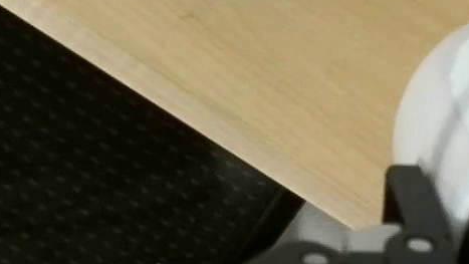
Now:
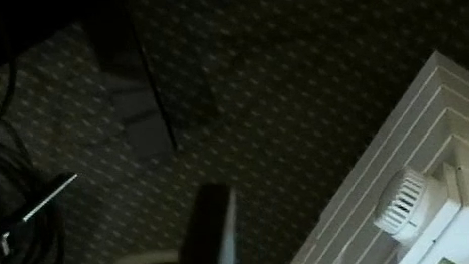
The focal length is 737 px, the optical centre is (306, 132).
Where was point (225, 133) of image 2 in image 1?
out of view
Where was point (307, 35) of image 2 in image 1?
[32, 227]
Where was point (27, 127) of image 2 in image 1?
out of view
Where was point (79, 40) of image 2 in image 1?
out of view
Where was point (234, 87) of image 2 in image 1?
out of view
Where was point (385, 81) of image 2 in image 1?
out of view
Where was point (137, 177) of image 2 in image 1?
out of view
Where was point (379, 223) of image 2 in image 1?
out of view
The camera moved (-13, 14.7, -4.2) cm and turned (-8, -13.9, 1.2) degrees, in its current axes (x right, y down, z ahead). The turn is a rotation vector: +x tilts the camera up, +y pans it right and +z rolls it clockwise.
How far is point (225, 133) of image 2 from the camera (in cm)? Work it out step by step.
Match in image 1: out of view, so can't triangulate
Depth: about 129.9 cm
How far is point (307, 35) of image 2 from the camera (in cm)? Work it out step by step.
Match in image 1: (32, 227)
Lens distortion: small
Without the rotation = (32, 227) rotated by (8, 13.9, -1.2) degrees = (225, 124)
Parallax in y = 124 - 35 = 89 px
Pixels from centre = 124 - 132 = -8 px
Depth = (focal length * move down - pixels from centre * move ahead) / parallax = (737 * 14.7 - (-8) * (-4.2)) / 89 = (10833.9 - 33.6) / 89 = 10800.3 / 89 = 121.4 cm
